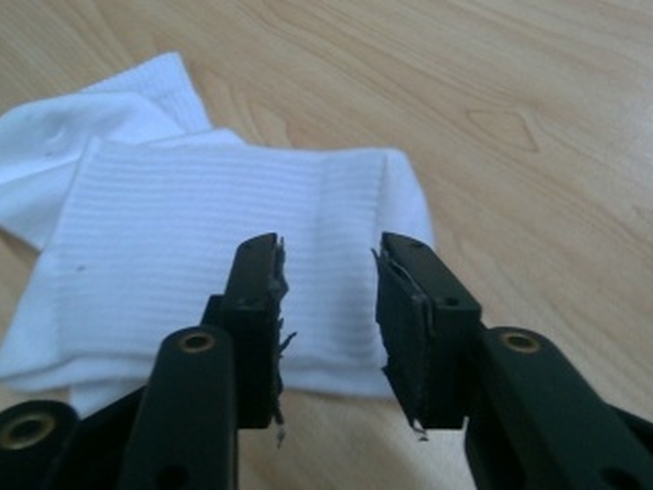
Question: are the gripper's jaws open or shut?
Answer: open

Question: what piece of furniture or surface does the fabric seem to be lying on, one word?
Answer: table

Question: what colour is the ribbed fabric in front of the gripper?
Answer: white

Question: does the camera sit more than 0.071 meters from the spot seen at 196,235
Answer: Yep

